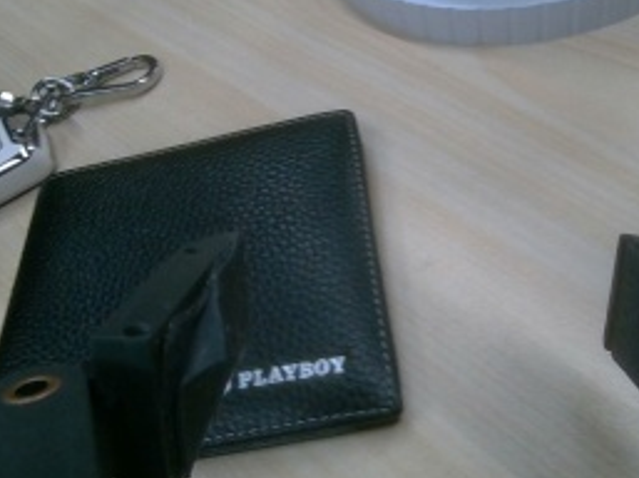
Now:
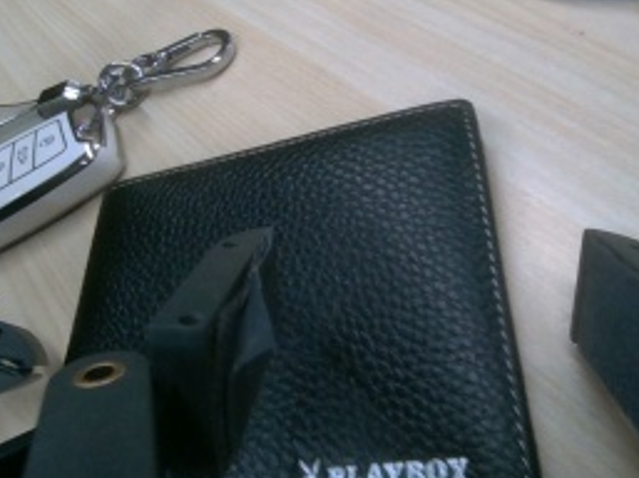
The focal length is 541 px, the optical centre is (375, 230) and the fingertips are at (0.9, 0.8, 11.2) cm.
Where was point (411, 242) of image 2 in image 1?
[305, 212]
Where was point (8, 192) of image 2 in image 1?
out of view
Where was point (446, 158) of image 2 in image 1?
[333, 150]
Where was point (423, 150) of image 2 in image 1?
[316, 145]
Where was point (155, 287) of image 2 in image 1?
[86, 262]
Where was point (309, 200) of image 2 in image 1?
[225, 182]
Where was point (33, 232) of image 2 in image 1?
out of view
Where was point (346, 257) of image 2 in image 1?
[252, 224]
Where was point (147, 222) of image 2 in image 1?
[85, 203]
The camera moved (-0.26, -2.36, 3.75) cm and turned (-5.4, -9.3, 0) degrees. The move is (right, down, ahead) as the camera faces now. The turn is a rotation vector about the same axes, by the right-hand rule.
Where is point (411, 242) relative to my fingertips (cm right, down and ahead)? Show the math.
Same point in image 1: (305, 212)
Lens distortion: small
Corrected for the turn = (305, 212) rotated by (5.4, 9.3, 0) degrees = (393, 161)
Parallax in y = 161 − 242 = -81 px
Pixels from centre = 161 − 230 = -69 px
Depth = (focal length × move down − pixels from centre × move ahead) / parallax = (541 × (-2.36) − (-69) × 3.75) / (-81) = (-1276.76 − (-258.75)) / (-81) = -1018.01 / (-81) = 12.6 cm
Right of the camera = (x − centre x) × depth / focal length = (411 − 375) × 12.6 / 541 = 0.8 cm
Down from the camera = (y − centre y) × depth / focal length = (242 − 230) × 12.6 / 541 = 0.3 cm
From the fingertips = (right, down, depth) − fingertips = (0.8, 0.3, 12.6) − (0.9, 0.8, 11.2) = (-0.1, -0.5, 1.4) cm
Would closing now pinch that exact spot? maybe
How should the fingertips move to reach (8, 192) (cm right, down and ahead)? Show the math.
Same point in image 1: out of view, so can't triangulate
Depth by eye ≈ 18.3 cm
Right of the camera = (x − centre x) × depth / focal length = (8 − 375) × 18.3 / 541 = -12.4 cm
Down from the camera = (y − centre y) × depth / focal length = (192 − 230) × 18.3 / 541 = -1.3 cm
From the fingertips = (right, down, depth) − fingertips = (-12.4, -1.3, 18.3) − (0.9, 0.8, 11.2) = (-13.3, -2.1, 7.1) cm
Would closing now pinch that exact spot? no
